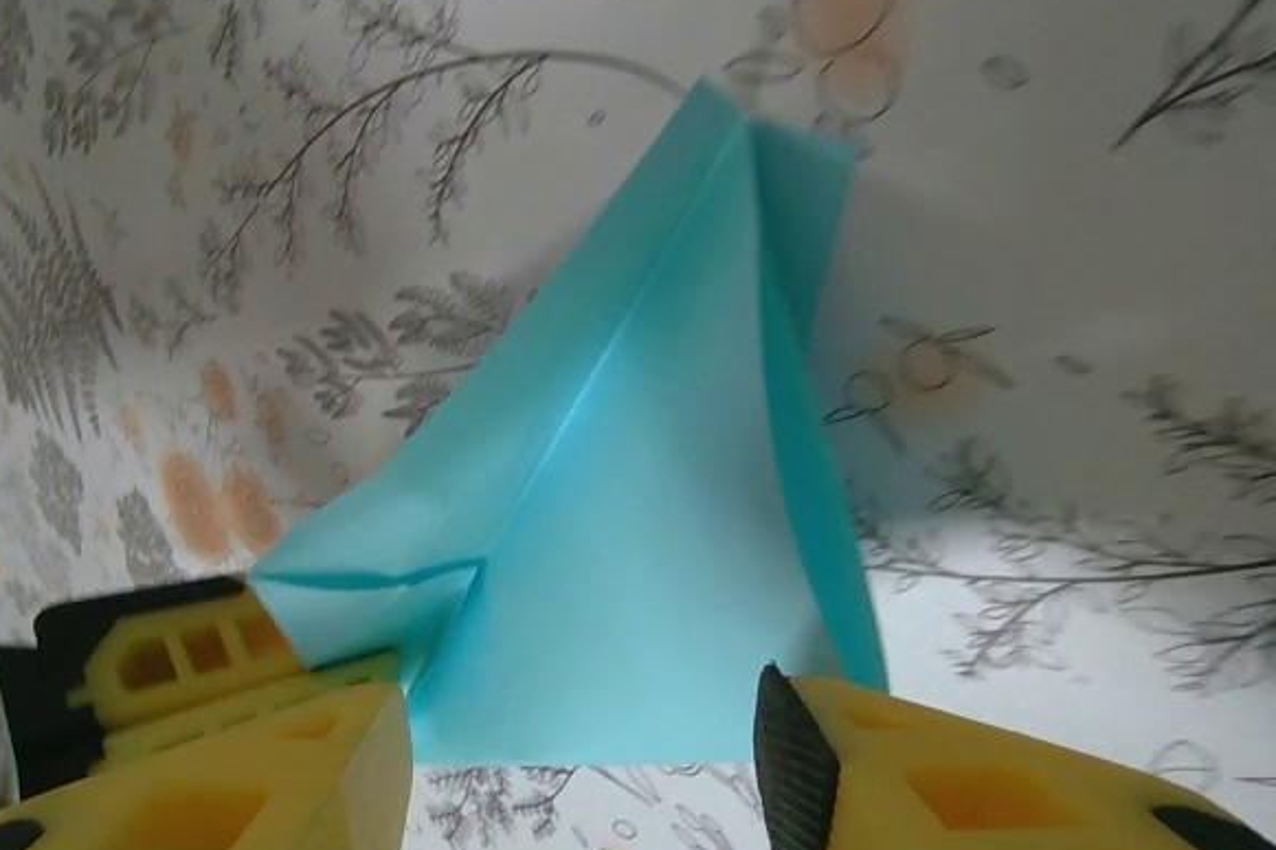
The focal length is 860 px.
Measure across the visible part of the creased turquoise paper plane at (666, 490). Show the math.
Real size: about 7.9 cm
Edge pixels: (503, 340), (880, 687)
Size in pixels = sqrt((880 - 503)^2 + (687 - 340)^2) = 512 px
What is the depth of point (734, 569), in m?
0.14
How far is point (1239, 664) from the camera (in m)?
0.10
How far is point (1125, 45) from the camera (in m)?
0.09
